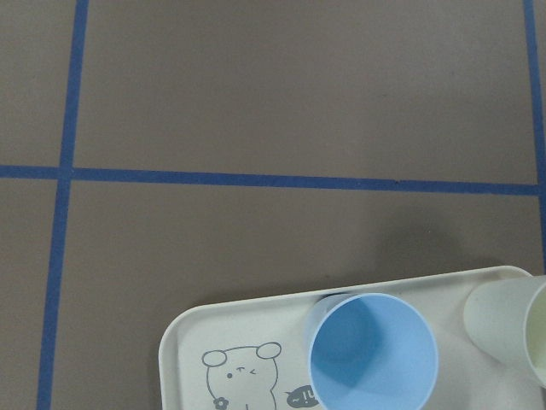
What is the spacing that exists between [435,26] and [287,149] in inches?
7.03

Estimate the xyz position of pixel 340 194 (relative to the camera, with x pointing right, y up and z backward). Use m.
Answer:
(0.055, 0.011, -0.326)

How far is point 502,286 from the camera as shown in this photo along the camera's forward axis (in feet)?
0.931

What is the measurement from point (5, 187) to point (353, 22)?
1.030 feet

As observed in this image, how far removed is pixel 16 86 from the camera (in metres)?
0.311

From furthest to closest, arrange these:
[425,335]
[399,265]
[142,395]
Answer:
[399,265], [142,395], [425,335]

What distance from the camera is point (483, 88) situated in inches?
13.82

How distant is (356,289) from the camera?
310 mm

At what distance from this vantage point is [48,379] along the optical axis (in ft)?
0.940

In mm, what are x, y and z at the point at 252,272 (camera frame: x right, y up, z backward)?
(-16, -51, -311)

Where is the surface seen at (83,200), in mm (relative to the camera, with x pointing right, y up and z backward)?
(-146, 5, -305)

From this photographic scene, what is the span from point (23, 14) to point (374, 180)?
317 mm

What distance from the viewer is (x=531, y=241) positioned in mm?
337

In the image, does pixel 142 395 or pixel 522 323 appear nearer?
pixel 522 323

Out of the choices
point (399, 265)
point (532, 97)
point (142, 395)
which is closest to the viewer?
point (142, 395)

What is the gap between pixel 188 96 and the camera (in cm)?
32.4

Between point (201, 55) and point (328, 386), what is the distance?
27.2 cm

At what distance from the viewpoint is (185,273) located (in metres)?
0.306

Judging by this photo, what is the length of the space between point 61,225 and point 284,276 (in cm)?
17.5

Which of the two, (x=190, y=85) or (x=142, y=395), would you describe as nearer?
(x=142, y=395)

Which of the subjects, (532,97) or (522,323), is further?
(532,97)

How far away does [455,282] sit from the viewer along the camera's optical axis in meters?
0.320

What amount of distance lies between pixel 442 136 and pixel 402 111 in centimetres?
4.1
